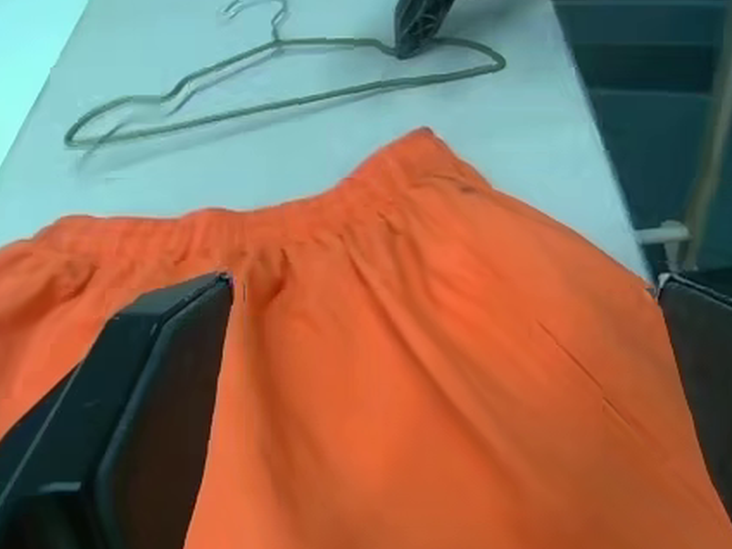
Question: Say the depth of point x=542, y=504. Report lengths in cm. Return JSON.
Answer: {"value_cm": 22.2}

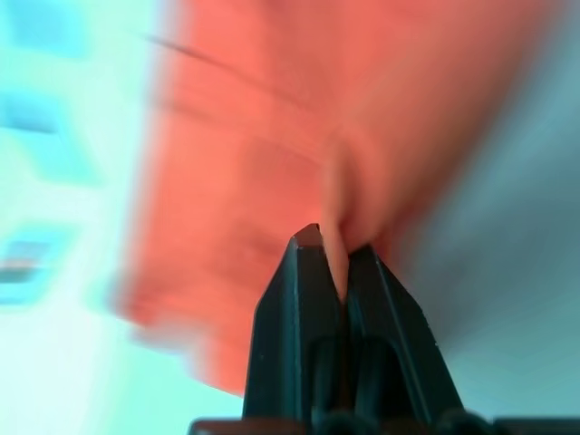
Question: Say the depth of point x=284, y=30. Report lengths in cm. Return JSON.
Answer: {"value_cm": 12.6}

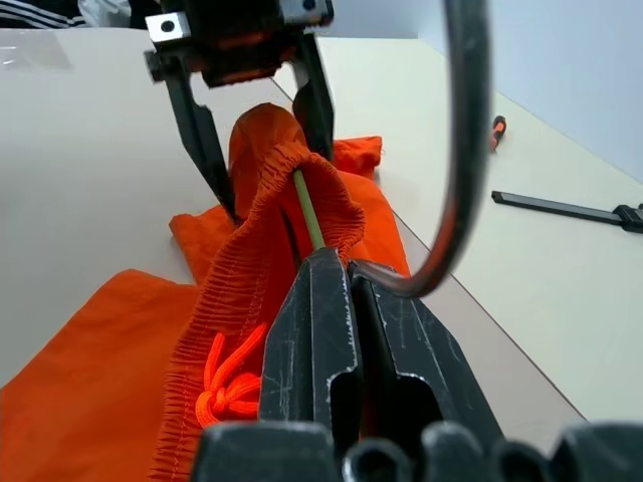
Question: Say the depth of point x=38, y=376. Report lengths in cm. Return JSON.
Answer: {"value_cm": 19.5}

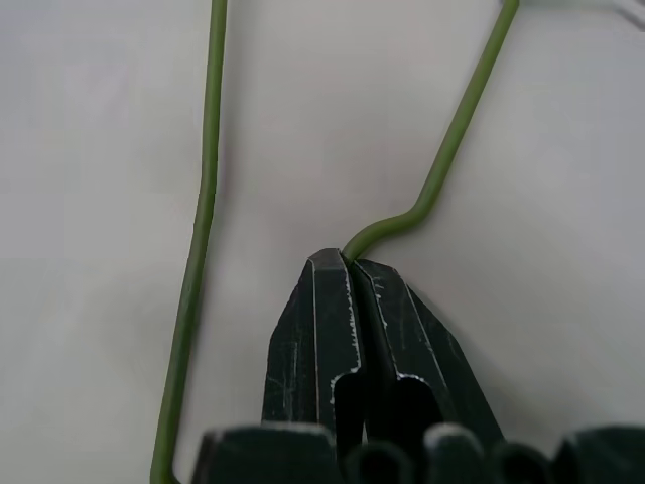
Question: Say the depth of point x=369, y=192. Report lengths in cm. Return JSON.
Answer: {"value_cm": 11.0}

